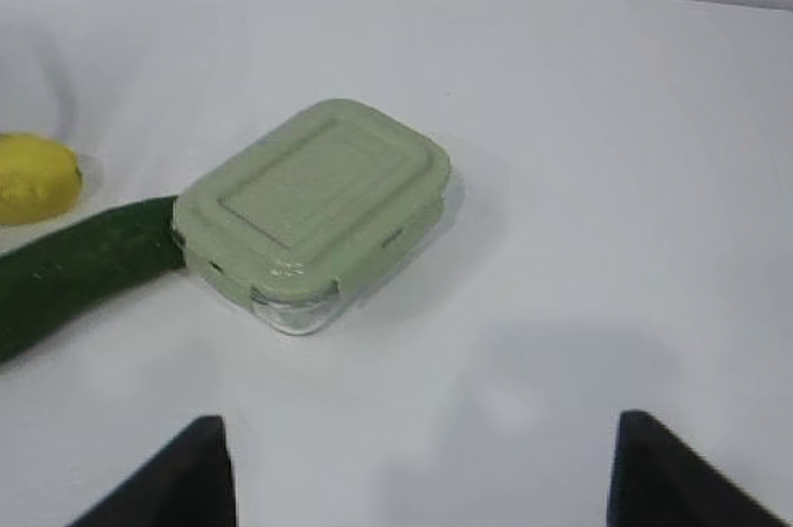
[request] Which side edge of the image, left or right, would the cucumber located at <37, 284> reach if pushed sideways along the longest route out?
[A] left [B] right
[reply] [B] right
[request] Trimming the image from the top edge downward, which of the cucumber located at <37, 284> or the lemon located at <17, 177> stays visible longer?
[A] the cucumber [B] the lemon
[reply] [A] the cucumber
